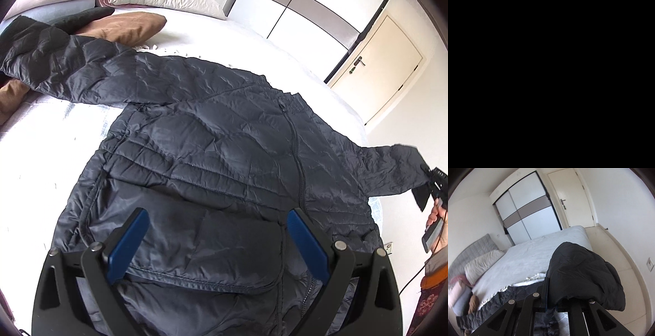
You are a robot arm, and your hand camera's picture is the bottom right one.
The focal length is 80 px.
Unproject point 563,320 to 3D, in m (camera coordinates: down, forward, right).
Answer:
(0.230, 0.226, 0.042)

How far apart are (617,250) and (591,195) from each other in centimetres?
160.0

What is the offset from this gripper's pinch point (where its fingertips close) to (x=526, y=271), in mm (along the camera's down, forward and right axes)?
(68, 478, -204)

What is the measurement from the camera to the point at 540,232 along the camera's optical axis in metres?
1.909

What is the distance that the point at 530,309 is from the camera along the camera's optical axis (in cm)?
5.7

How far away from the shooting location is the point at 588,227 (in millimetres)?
2046

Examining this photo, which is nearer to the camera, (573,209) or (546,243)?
(546,243)

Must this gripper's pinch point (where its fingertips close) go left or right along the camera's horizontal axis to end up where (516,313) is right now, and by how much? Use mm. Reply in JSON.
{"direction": "left", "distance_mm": 35}

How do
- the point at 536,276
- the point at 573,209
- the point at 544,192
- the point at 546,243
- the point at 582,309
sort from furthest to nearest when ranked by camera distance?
the point at 573,209 → the point at 544,192 → the point at 546,243 → the point at 536,276 → the point at 582,309

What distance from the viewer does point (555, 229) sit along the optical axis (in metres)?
1.774

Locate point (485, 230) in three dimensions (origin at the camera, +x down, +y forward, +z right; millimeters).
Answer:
(-743, 1506, -1772)

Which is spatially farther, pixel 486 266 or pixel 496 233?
pixel 496 233

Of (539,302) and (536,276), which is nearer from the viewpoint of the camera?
(539,302)

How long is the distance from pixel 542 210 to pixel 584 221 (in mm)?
1211

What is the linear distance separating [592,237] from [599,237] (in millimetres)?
170

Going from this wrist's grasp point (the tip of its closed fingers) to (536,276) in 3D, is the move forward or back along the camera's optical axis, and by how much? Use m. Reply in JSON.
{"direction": "forward", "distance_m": 0.360}

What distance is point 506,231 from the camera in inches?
83.82

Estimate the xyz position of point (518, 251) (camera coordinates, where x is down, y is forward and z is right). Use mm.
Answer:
(-96, 1082, -471)

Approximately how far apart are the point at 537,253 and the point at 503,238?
6.260ft

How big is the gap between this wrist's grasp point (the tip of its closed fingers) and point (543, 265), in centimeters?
46.5

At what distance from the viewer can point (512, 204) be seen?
1.588 metres

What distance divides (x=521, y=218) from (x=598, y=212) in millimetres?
1995

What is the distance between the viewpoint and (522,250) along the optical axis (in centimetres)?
105.4

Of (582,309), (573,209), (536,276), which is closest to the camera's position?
(582,309)

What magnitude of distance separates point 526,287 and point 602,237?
5.568ft

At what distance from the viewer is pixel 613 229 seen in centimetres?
111.2

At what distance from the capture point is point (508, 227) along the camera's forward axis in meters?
2.045
